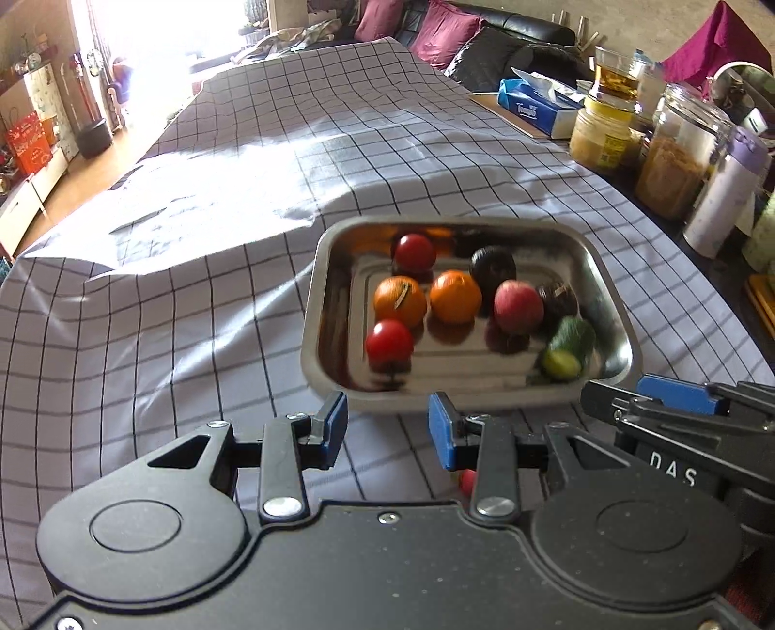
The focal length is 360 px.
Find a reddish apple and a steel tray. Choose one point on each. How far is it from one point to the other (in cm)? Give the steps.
Reddish apple: pixel (517, 307), depth ≈ 25.7 cm
Steel tray: pixel (615, 301), depth ≈ 25.8 cm
Difference across the image ≈ 9.2 cm
Depth difference = 25.8 - 25.7 = 0.1 cm
Total distance = √(difference across the image² + depth difference²) = √(9.2² + 0.1²) = 9.2 cm
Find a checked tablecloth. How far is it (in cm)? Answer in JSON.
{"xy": [242, 194], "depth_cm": 39.8}
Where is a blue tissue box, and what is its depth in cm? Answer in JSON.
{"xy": [538, 107], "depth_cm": 49.9}
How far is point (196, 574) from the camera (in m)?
0.039
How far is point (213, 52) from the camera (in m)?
2.890
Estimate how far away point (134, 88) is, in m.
2.625
